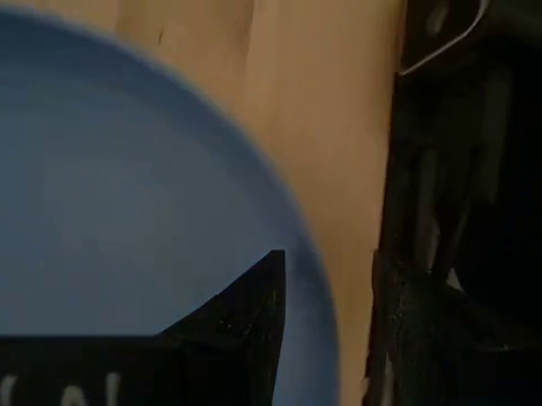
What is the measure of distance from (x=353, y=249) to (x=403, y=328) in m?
0.056

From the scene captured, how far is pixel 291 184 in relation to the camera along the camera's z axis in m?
0.133

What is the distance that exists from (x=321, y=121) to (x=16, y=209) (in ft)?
0.345

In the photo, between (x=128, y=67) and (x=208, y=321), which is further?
(x=128, y=67)

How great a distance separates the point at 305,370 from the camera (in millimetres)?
126

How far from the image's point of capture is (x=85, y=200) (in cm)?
12.4

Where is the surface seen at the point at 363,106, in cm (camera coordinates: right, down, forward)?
(3.5, -3.7, 13.6)

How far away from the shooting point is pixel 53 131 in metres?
0.123

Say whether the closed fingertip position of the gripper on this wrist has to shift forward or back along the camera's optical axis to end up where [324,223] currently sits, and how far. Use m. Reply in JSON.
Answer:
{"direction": "forward", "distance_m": 0.026}

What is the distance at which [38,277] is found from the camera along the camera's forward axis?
12.2cm

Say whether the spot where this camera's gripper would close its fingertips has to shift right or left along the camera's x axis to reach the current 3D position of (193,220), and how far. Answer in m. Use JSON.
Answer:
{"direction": "left", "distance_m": 0.045}

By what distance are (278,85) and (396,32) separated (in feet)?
0.169

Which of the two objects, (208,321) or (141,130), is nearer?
(208,321)

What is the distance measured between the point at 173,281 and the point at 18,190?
0.185ft

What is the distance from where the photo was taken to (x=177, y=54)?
131 millimetres

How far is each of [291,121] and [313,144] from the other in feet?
0.038

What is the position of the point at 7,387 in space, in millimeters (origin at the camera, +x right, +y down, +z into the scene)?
(-25, 18, 37)

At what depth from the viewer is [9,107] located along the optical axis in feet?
0.400

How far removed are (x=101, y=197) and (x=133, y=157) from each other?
0.056 ft

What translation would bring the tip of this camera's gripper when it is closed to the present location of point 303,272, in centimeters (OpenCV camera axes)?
(-0.7, 0.5, 2.2)

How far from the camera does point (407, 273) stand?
84 mm

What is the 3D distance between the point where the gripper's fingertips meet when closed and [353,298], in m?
0.032

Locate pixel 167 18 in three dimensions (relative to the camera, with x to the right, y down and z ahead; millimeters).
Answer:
(-36, -64, 130)

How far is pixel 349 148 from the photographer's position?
5.33 inches
